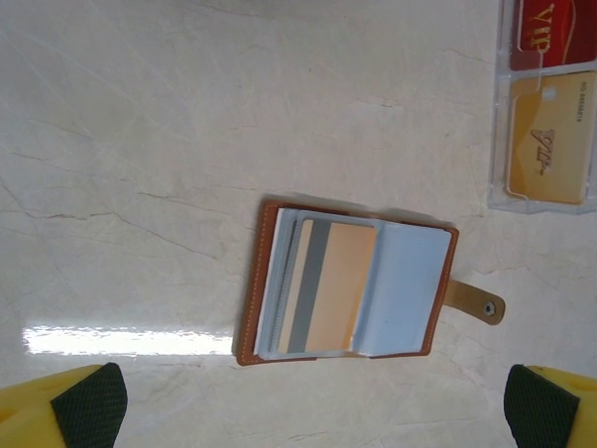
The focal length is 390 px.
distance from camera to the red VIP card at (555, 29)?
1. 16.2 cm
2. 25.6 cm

2

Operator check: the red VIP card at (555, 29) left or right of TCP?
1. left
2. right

2

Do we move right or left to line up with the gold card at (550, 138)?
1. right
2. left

1

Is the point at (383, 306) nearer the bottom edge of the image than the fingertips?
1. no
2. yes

1

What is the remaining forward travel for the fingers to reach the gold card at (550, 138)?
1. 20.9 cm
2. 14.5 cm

1

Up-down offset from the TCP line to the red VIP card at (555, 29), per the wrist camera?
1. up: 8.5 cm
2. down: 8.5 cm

1

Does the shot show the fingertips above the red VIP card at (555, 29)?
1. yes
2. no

2

